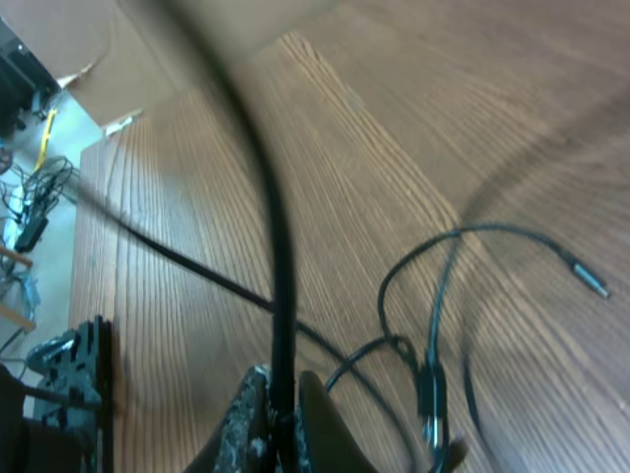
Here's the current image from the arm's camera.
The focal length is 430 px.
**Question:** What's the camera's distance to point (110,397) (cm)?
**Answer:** 39.1 cm

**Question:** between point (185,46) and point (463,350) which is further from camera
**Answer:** point (185,46)

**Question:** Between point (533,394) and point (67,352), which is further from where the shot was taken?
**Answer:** point (67,352)

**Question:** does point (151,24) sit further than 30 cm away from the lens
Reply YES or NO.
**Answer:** YES

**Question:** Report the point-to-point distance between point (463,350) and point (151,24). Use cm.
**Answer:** 63.5 cm

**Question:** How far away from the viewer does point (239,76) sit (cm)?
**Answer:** 67.9 cm

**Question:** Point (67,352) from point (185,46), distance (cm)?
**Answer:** 50.4 cm

